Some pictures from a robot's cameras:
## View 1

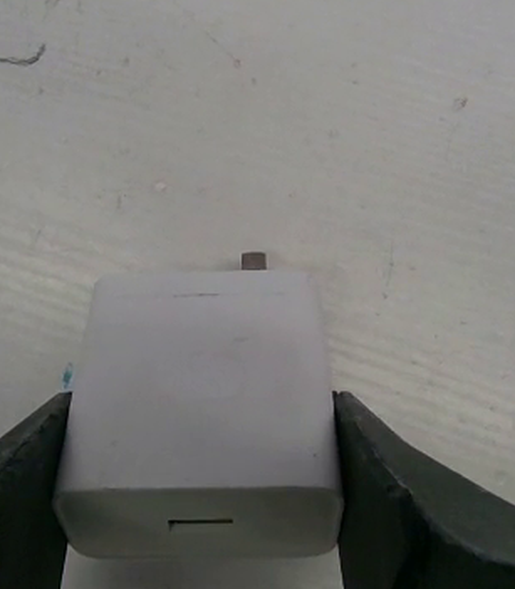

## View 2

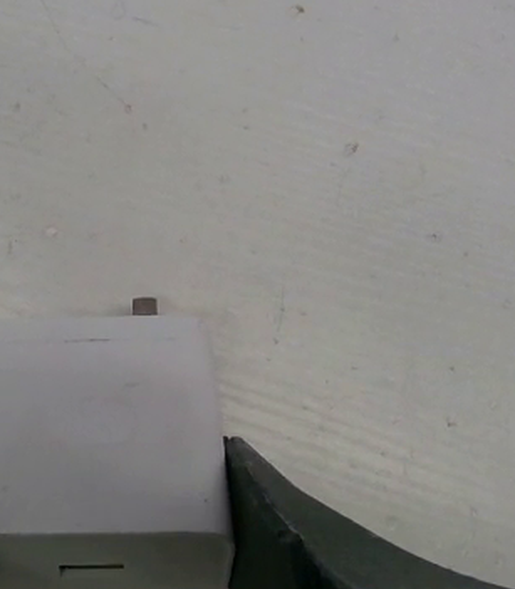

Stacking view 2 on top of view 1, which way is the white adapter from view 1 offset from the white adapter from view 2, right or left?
right
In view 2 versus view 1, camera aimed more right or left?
right
